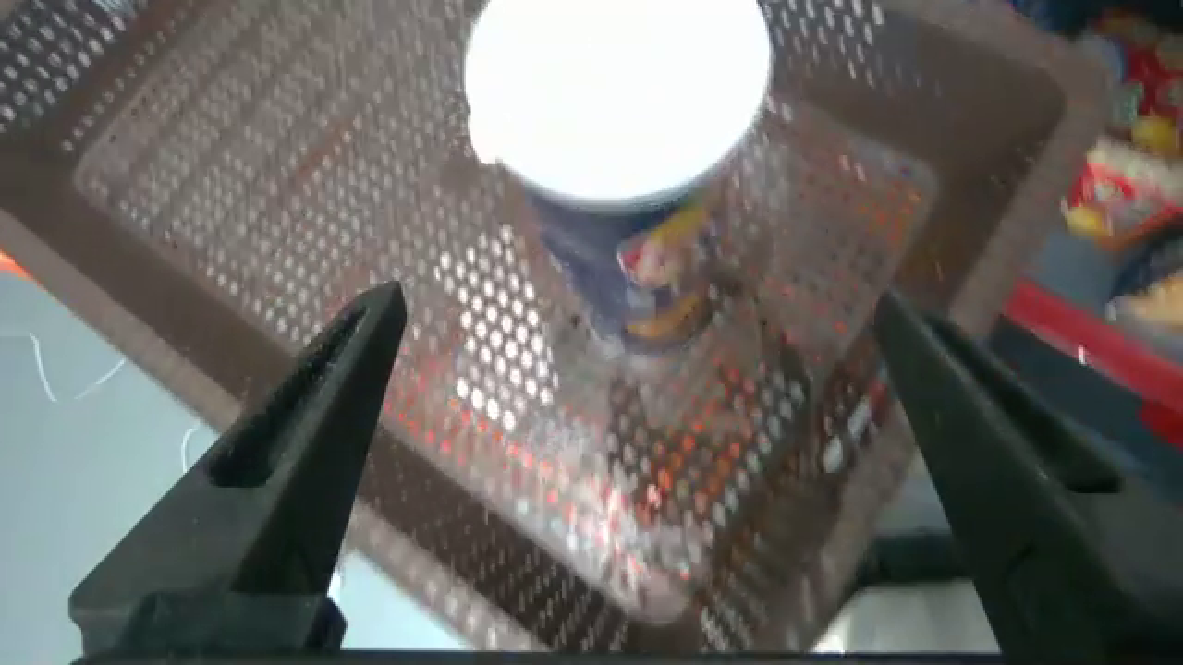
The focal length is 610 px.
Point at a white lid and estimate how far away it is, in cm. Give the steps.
Pixel: (618, 84)
Endpoints: (468, 101), (762, 101)
Size in pixels = 762 − 468 = 294 px
Real size ≈ 7.2 cm
Depth = focal length × real size / size in pixels = 610 × 7.2 / 294 = 14.9 cm
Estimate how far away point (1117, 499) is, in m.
0.077
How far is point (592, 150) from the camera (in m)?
0.145
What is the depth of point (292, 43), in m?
0.404
